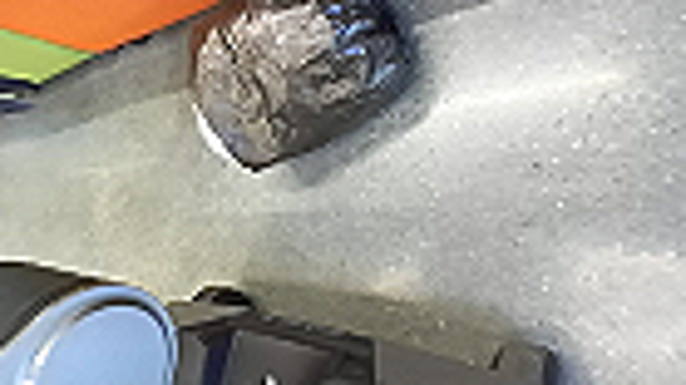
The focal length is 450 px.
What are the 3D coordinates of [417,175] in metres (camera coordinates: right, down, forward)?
(0.124, -0.029, 0.743)

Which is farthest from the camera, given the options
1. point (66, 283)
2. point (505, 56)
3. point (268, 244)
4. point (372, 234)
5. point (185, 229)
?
point (185, 229)

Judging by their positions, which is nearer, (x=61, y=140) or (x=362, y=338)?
(x=362, y=338)

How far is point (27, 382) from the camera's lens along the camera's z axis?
26.0 centimetres

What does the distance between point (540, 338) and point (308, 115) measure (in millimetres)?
474

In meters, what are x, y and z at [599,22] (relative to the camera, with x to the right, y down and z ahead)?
(0.355, -0.236, 0.612)

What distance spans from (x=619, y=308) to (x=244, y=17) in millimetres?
672

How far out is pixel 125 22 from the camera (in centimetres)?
93.9

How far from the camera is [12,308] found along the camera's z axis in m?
0.275

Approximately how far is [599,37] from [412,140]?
0.997 feet

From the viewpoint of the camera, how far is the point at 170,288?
107.5 centimetres

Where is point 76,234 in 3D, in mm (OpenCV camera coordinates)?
(-795, 126, 1345)

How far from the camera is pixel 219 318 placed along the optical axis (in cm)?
69.2

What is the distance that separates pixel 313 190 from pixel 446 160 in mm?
268

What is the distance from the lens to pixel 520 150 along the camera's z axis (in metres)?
0.658

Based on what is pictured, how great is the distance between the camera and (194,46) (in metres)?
0.762

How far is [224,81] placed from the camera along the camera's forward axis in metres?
0.724

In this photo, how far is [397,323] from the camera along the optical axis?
0.743 metres

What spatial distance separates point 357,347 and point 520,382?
7.57 inches

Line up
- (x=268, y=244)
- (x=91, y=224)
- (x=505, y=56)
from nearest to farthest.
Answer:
(x=505, y=56), (x=268, y=244), (x=91, y=224)

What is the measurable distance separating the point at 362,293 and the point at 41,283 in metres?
0.558

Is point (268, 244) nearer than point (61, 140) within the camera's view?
Yes

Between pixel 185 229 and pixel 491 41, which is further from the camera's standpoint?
pixel 185 229
